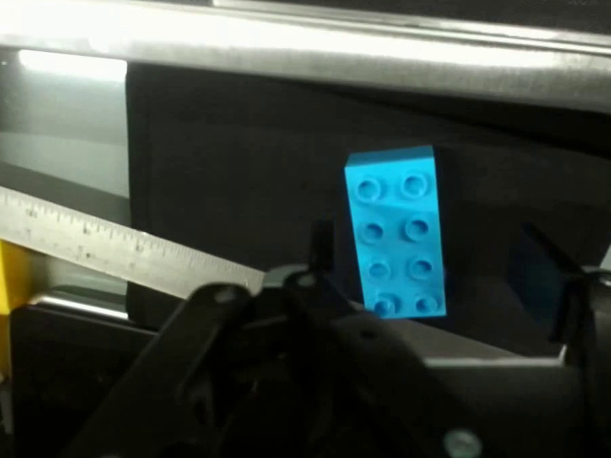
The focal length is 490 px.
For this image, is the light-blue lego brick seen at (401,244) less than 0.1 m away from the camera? No
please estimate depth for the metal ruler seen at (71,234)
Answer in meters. About 0.238 m
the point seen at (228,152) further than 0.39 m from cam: No
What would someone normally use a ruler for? A ruler is normally used to measure lengths and draw straight lines.
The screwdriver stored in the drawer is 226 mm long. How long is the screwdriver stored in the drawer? 226 mm
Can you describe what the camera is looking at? A bright blue toy brick with round studs lies on a dark surface, with a metal ruler running diagonally nearby. A shiny metal bar crosses the top, and dark, blurry gripper parts fill the lower part of the view. A bit of something yellow shows at the left edge.
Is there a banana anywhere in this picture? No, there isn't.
